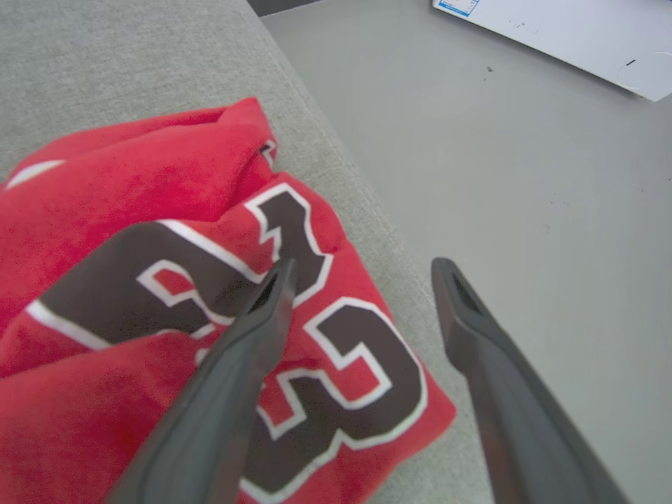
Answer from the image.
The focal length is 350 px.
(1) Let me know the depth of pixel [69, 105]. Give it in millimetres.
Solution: 140 millimetres.
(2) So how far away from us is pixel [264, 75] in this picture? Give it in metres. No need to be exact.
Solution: 0.18 metres.
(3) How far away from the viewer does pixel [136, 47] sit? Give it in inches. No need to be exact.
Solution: 6 inches.
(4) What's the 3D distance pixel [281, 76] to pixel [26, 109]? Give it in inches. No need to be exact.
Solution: 4 inches.
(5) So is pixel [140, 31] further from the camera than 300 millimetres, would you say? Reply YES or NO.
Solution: NO.
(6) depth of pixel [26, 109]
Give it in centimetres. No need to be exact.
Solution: 13 centimetres.
